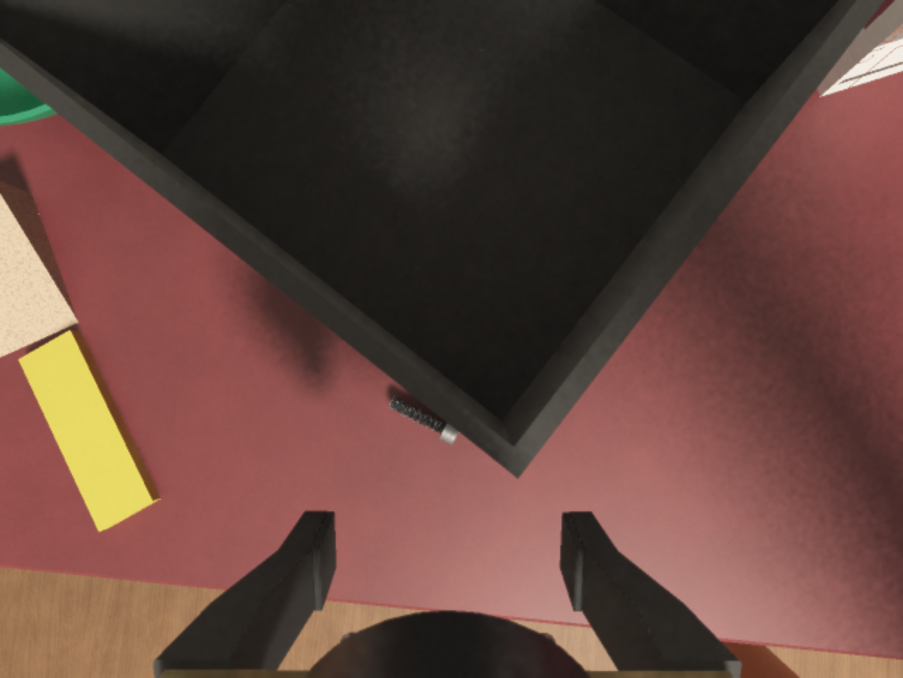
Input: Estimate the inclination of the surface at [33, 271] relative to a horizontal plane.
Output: 20 deg
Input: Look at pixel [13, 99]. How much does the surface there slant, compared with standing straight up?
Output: 45 deg
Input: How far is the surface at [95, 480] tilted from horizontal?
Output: 0 deg
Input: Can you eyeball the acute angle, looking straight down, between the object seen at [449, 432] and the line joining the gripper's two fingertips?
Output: 27 deg
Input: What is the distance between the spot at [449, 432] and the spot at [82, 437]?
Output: 16 centimetres
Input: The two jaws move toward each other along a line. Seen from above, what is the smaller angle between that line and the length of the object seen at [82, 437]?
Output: 60 deg
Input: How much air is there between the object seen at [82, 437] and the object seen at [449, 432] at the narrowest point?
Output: 11 centimetres
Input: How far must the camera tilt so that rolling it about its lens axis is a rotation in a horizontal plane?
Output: 6 deg
